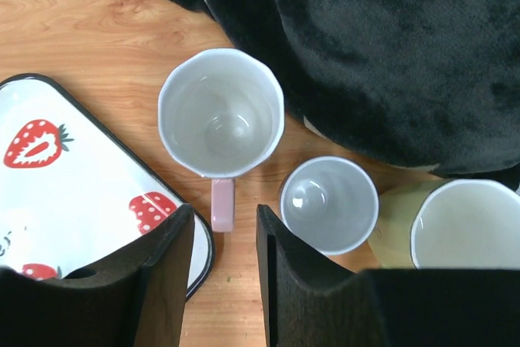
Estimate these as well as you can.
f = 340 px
1. Mirror this picture across its horizontal midline: is the white strawberry tray located at (x=38, y=195) now left or right of centre?
left
2. Suppose a robot drags the white strawberry tray located at (x=38, y=195) a little to the left. Relative to the image, is that toward the centre or away from the centre?
away from the centre
